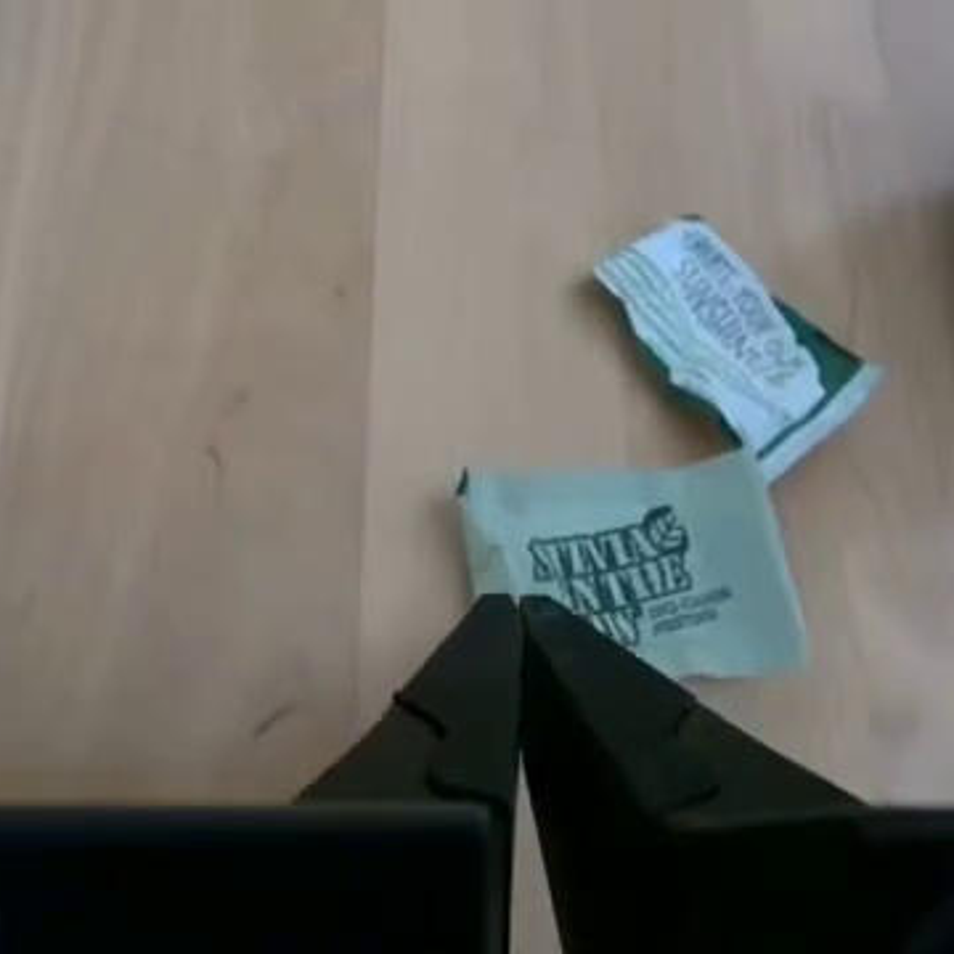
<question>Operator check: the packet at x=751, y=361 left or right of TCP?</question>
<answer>right</answer>
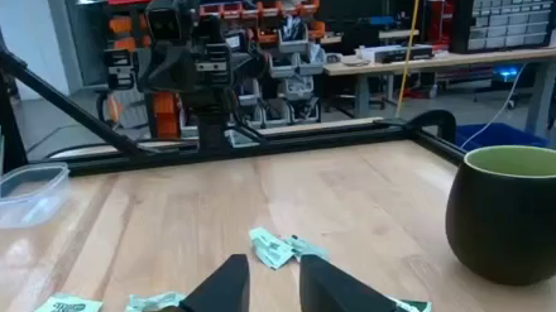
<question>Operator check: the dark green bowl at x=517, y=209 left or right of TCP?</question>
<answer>right</answer>
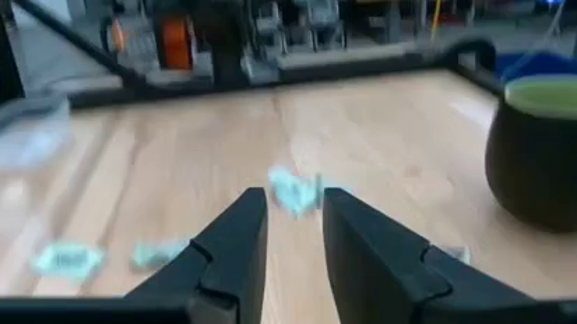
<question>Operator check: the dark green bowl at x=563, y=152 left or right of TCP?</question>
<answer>right</answer>
